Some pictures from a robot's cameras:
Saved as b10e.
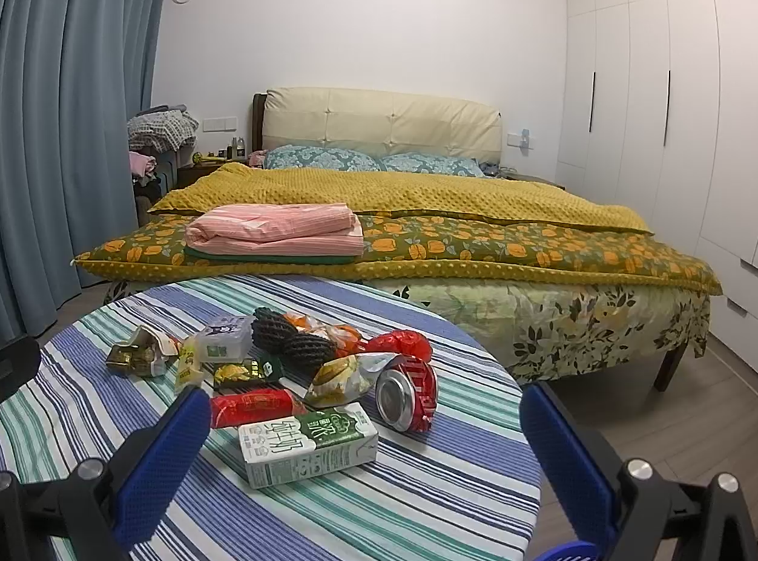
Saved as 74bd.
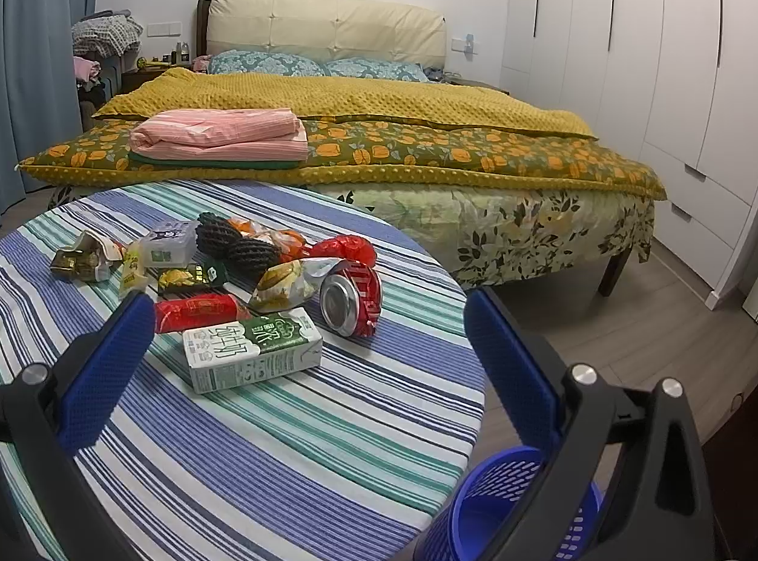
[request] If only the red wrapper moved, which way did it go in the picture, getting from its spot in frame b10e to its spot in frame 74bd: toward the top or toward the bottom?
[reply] Toward the top.
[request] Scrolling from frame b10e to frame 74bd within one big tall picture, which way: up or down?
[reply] Down.
